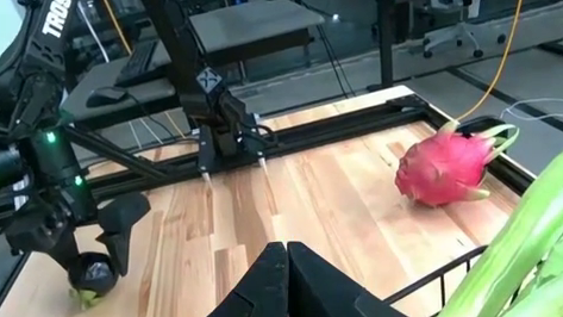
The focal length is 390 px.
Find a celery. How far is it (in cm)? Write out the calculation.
Position in the image: (540, 219)
Endpoints: (512, 213), (551, 250)
Span in pixels = sqrt((551 - 512)**2 + (250 - 213)**2) = 54 px
Actual span ~ 3.4 cm
Depth = focal length * actual span / span in pixels = 390 * 3.4 / 54 = 24.6 cm
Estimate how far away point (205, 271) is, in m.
0.508
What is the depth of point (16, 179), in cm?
39.5
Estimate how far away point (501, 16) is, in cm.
338.4
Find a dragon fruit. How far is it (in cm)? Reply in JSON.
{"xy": [440, 171], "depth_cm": 46.4}
